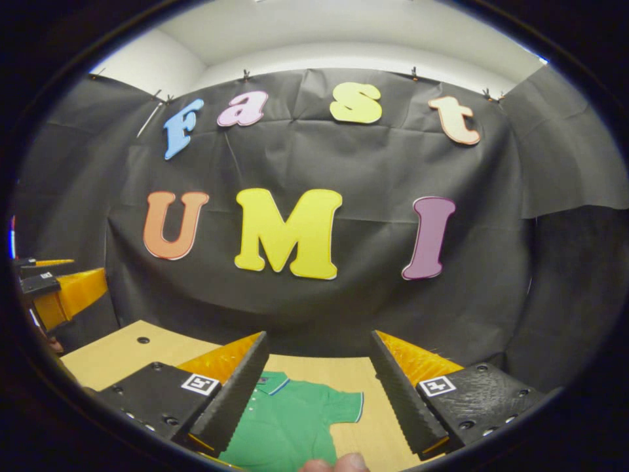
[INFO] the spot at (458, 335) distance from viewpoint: 22.7 in.
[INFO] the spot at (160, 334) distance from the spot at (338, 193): 33.4 in.
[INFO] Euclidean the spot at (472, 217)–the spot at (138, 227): 48.3 in.
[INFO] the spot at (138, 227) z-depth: 25.3 in.
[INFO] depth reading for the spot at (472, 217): 22.9 in.
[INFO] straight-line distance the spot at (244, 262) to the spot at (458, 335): 32.0 in.
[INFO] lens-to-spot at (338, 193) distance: 24.7 in.
